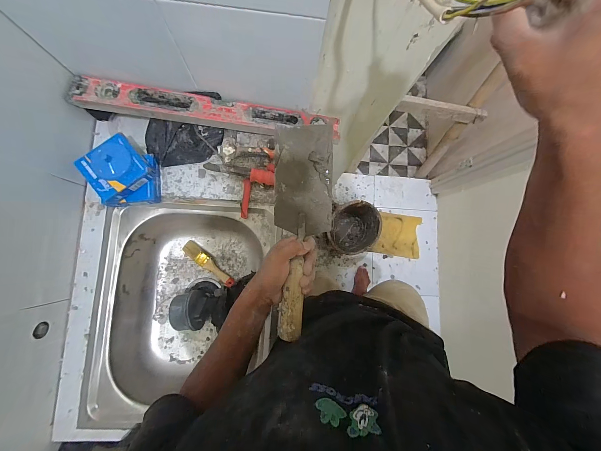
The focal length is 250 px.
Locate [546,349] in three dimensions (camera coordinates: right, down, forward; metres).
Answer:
(0.257, 0.130, 0.266)

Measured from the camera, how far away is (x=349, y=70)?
1.658ft

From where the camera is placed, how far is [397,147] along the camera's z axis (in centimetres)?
165.8

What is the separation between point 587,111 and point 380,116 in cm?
52.0

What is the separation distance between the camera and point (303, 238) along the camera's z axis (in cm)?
42.9

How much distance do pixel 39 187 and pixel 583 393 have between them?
82.7 cm

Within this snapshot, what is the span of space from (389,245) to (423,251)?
8.24 inches

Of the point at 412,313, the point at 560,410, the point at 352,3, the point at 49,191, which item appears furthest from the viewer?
the point at 412,313

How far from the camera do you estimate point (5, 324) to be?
1.427 ft

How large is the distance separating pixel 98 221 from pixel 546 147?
0.772m

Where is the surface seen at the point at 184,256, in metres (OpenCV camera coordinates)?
(-0.323, 0.086, 0.707)

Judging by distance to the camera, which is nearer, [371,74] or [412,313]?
[371,74]

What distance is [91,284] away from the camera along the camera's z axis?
0.560 meters

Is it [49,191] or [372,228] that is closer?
[49,191]

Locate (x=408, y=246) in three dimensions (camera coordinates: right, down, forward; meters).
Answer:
(0.649, 0.125, 1.520)

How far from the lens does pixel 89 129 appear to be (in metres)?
0.587

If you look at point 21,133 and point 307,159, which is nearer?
point 307,159

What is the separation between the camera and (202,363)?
1.314ft

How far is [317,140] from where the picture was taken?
15.32 inches

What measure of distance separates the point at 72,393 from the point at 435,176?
5.811ft

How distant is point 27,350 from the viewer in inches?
18.59

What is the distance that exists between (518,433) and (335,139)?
579mm

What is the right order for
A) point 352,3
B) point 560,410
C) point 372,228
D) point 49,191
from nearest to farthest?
point 560,410 → point 352,3 → point 49,191 → point 372,228
